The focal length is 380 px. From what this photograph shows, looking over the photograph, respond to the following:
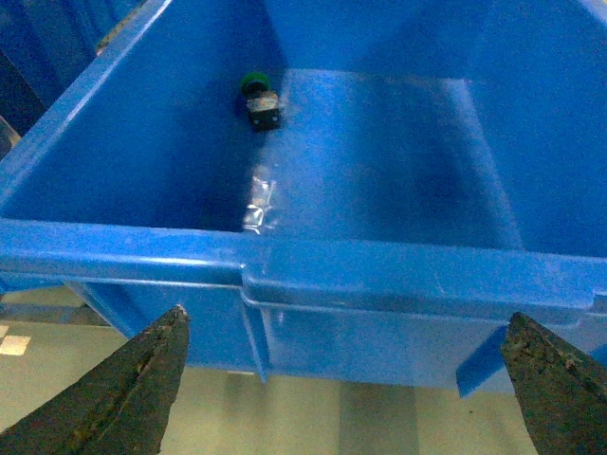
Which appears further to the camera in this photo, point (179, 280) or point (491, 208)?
point (491, 208)

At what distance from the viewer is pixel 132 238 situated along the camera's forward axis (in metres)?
0.144

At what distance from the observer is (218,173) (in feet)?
1.378

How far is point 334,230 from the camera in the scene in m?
0.380

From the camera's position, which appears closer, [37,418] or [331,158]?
[37,418]

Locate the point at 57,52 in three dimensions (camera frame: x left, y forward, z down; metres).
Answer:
(0.330, 0.490, -0.239)

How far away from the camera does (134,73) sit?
0.243m

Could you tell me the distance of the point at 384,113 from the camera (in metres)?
0.505

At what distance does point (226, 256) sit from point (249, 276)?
13 mm

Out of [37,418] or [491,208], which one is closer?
[37,418]

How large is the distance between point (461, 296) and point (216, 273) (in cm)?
8.7

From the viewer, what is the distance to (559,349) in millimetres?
82

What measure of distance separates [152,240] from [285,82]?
453 mm

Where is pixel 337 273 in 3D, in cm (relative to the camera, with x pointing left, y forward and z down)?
(-0.9, 13.4, 1.3)

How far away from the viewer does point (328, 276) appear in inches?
5.24

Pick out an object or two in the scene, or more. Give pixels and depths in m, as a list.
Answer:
- green button [258, 98]: 0.465 m

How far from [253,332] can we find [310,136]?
328mm

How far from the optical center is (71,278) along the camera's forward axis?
5.70 inches
